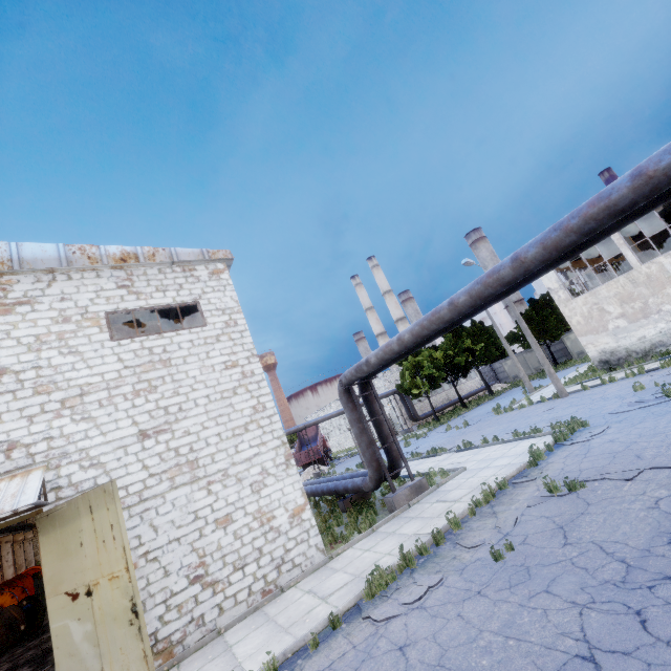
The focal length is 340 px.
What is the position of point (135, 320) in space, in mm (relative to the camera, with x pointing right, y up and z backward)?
(-8558, 651, -14375)

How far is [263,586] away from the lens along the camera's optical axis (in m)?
9.42

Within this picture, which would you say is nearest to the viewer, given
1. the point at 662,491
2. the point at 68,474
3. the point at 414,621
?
the point at 414,621

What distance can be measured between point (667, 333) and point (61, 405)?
28.9m

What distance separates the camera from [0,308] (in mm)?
9375

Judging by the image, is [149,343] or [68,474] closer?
[68,474]

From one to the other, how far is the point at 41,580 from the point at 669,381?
112 ft

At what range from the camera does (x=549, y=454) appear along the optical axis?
1131 centimetres

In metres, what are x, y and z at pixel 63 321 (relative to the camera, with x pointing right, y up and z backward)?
(-8.06, 0.42, -9.94)

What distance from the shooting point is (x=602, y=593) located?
4641 millimetres

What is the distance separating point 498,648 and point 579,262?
32.1m

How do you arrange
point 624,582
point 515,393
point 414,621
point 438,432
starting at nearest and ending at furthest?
1. point 624,582
2. point 414,621
3. point 438,432
4. point 515,393

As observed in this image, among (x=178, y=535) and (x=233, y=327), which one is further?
(x=233, y=327)

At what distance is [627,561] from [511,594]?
5.85 ft

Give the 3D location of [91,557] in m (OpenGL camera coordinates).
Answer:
(-5.23, -4.76, -7.20)

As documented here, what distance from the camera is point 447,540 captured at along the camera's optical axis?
819 cm

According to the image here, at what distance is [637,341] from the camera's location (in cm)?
2078

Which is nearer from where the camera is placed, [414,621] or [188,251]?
[414,621]

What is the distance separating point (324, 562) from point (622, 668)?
7.88 metres

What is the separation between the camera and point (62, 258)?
10.4 meters

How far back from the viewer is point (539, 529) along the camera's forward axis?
6930 mm

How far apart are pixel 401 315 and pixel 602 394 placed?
49.2 m

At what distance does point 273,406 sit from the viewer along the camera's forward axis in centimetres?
1173
